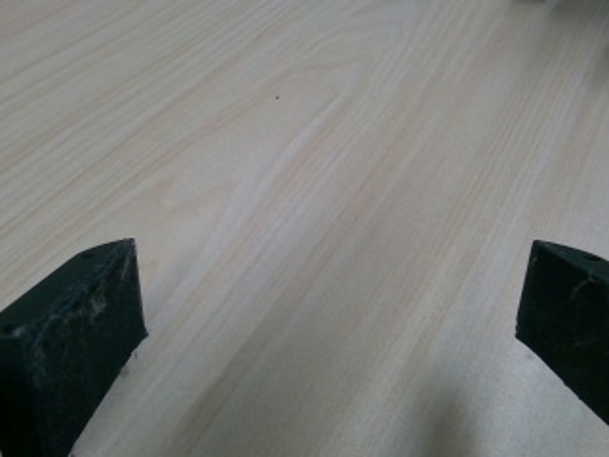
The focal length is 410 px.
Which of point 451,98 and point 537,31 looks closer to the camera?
point 451,98

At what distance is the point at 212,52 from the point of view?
20.9 centimetres

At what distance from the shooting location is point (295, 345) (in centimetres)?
12.4

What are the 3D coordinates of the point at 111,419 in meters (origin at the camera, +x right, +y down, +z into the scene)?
(-0.053, 0.052, 0.111)

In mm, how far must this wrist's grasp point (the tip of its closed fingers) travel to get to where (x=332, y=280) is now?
25

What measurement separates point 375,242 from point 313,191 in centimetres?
3.2

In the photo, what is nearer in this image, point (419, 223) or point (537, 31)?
point (419, 223)

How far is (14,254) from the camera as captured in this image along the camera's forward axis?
140 millimetres

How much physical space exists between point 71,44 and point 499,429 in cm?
25.2

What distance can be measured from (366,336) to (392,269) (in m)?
0.03

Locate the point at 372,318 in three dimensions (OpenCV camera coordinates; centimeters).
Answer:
(2.1, 2.8, 12.9)

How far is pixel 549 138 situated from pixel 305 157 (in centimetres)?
10.4

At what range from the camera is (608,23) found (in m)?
0.23

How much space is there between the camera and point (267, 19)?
0.23 meters

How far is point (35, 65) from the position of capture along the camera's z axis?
20.1cm

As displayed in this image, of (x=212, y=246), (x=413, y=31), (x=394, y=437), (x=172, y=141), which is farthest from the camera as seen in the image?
(x=413, y=31)

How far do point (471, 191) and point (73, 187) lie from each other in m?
0.15

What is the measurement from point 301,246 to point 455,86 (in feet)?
0.38

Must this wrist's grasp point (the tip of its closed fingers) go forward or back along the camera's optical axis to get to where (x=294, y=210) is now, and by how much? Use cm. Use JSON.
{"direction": "forward", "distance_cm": 3.9}

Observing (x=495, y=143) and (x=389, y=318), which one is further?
(x=495, y=143)

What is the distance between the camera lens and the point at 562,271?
83mm

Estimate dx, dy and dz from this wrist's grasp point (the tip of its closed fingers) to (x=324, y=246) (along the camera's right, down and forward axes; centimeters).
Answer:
(0.0, -0.1, 3.0)

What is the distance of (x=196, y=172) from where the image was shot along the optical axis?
6.41 inches

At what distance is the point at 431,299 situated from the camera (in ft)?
0.44

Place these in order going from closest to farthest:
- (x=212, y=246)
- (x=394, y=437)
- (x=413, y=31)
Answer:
(x=394, y=437) < (x=212, y=246) < (x=413, y=31)

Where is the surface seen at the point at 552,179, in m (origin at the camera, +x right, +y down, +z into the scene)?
(0.097, -0.019, 0.163)

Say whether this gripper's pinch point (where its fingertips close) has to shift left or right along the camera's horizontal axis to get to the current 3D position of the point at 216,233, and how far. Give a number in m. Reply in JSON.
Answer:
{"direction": "left", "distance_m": 0.038}
